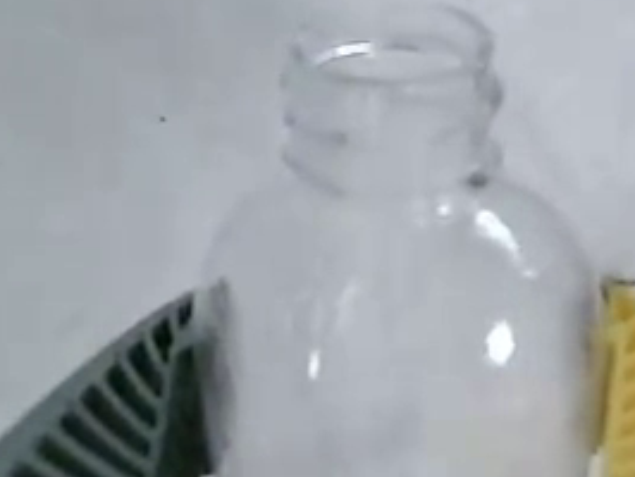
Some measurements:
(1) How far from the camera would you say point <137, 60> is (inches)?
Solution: 8.3 in
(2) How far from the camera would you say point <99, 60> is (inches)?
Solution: 8.3 in
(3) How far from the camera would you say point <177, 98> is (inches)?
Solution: 8.3 in
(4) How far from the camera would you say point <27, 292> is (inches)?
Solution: 7.9 in
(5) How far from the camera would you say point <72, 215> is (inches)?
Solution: 8.0 in
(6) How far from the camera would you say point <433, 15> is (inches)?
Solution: 8.6 in
